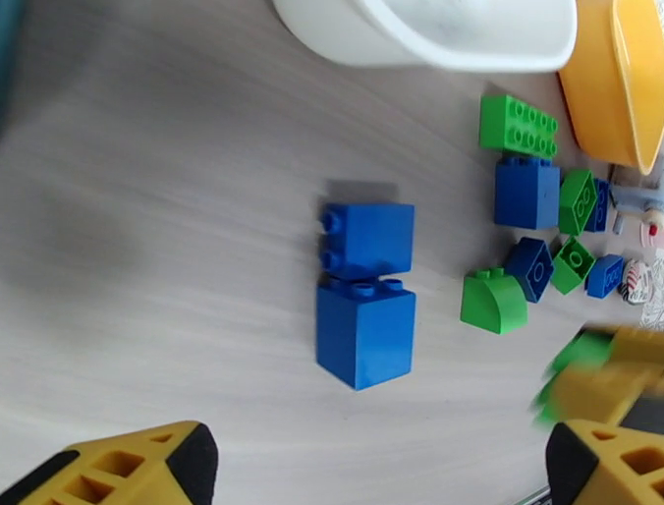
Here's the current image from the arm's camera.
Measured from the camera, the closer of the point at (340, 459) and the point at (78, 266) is the point at (78, 266).
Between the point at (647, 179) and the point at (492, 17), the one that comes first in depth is the point at (492, 17).
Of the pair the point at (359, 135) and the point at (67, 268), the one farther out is the point at (359, 135).
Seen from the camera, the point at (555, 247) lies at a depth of thirty-one centimetres.
